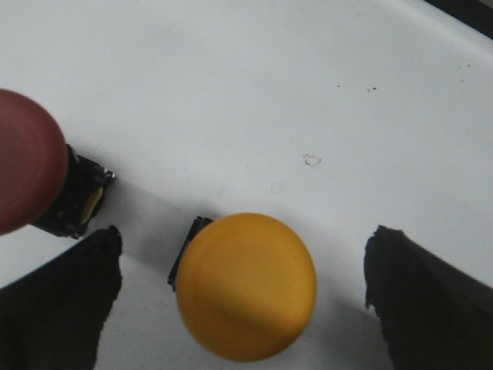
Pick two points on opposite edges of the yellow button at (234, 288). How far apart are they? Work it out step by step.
Actual size: about 3.9 cm
Opposite edges: (176, 297), (316, 277)
Apparent size = sqrt((316 - 176)^2 + (297 - 277)^2) = 141 px
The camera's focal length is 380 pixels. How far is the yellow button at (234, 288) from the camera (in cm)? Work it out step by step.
Distance from the camera = focal length * actual size / apparent size = 380 * 3.9 / 141 = 10.5 cm
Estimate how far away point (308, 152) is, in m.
0.19
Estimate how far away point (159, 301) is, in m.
0.17
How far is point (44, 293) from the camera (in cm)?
7.4
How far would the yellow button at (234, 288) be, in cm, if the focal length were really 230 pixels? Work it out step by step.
Distance from the camera = focal length * actual size / apparent size = 230 * 3.9 / 141 = 6.4 cm
